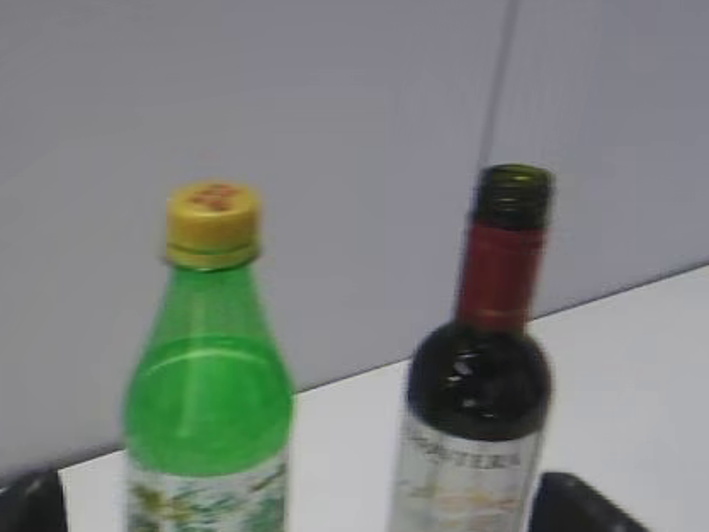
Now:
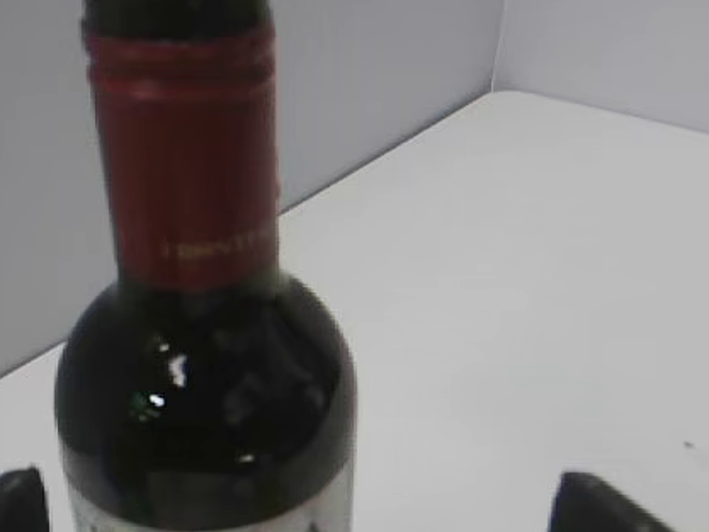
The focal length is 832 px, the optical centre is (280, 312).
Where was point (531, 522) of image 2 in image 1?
out of view
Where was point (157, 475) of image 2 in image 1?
[449, 407]
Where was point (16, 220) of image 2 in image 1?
[362, 279]
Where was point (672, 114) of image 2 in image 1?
out of view
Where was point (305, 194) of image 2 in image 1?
[571, 302]
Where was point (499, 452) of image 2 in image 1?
[670, 519]
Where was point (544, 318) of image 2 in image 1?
out of view
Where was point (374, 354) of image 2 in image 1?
[593, 430]
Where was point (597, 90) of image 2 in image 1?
out of view
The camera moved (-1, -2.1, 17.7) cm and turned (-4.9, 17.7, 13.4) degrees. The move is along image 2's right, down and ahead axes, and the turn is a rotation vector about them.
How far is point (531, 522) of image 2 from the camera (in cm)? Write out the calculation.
In image 1: out of view, so can't triangulate
Estimated depth ≈ 31.7 cm
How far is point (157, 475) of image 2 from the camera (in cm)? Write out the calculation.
In image 1: (449, 407)
Lens distortion: small
Without the rotation = (449, 407) rotated by (4.9, -17.7, -13.4) degrees = (200, 324)
Shift in y = 324 - 475 = -151 px
Pixels from centre = 324 - 312 = 12 px
Depth = (focal length * move down - pixels from centre * move ahead) / shift = (832 * (-2.1) - 12 * 17.7) / (-151) = (-1747.2 - 212.4) / (-151) = -1959.6 / (-151) = 13.0 cm
